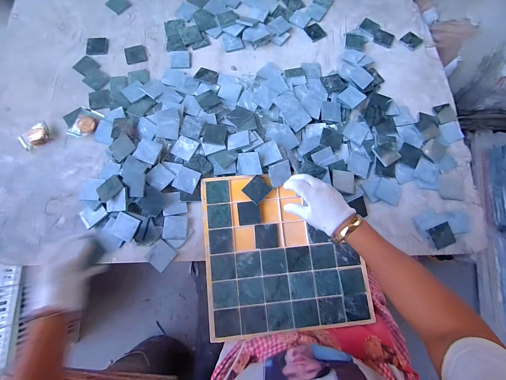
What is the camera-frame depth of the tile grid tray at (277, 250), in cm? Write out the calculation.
Edges: (205, 262), (363, 262)
Physical size across the view ≈ 33.1 cm
Apparent size = 363 - 205 = 158 px
Focal length ≈ 230 px
Distance from the camera = focal length * physical size / apparent size = 230 * 33.1 / 158 = 48.2 cm
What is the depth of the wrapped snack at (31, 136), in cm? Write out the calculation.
Edges: (22, 146), (48, 128)
Physical size across the view ≈ 7.5 cm
Apparent size = sqrt((48 - 22)^2 + (146 - 128)^2) = 32 px
Distance from the camera = focal length * physical size / apparent size = 230 * 7.5 / 32 = 53.9 cm
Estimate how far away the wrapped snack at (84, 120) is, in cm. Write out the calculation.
Edges: (63, 117), (104, 117)
Physical size across the view ≈ 9.8 cm
Apparent size = 104 - 63 = 41 px
Distance from the camera = focal length * physical size / apparent size = 230 * 9.8 / 41 = 55.0 cm
